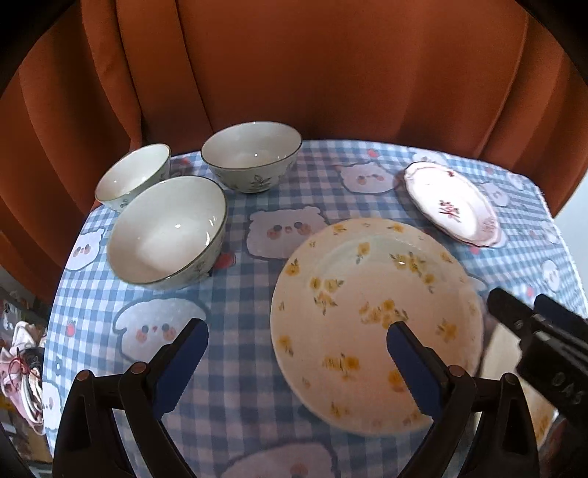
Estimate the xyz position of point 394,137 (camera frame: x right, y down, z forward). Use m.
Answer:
(0.198, -0.240, 0.379)

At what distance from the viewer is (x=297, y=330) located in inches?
6.64

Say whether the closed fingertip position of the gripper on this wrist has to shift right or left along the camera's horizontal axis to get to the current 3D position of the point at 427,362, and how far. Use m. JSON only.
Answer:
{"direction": "right", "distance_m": 0.050}

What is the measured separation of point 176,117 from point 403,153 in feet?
1.37

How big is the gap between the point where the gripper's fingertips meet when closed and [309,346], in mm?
49

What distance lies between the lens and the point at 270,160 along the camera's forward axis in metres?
0.30

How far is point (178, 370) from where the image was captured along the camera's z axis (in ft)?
0.24

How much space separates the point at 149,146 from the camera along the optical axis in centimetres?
26.2

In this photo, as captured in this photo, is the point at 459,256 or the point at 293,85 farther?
the point at 293,85

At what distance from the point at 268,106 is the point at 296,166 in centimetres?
11.9

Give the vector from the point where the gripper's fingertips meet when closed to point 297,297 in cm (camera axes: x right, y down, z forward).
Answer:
(0.1, -0.2, 5.3)

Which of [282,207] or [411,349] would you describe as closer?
[411,349]

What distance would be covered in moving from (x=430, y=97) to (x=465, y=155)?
194mm

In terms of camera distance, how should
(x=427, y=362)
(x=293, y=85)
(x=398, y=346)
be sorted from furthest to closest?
1. (x=293, y=85)
2. (x=398, y=346)
3. (x=427, y=362)

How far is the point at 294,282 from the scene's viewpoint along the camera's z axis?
19.0cm

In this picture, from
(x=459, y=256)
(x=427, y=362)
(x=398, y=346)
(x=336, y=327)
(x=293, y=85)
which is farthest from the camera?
(x=293, y=85)

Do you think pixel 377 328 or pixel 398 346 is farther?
pixel 377 328

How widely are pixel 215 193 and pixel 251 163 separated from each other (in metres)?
0.12

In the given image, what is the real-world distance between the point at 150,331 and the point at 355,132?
1.464ft

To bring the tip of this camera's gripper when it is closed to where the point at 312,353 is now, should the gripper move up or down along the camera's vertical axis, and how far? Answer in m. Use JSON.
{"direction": "down", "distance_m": 0.039}

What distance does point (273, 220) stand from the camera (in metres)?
0.27

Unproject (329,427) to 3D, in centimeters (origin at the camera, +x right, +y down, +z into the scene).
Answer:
(2.8, 14.4, 15.1)

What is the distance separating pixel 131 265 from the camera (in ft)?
0.59

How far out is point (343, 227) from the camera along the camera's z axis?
0.22 m

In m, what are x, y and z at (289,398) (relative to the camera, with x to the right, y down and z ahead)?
(-0.006, 0.120, 0.166)

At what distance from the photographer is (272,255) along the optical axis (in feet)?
0.80

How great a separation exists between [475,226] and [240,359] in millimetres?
367
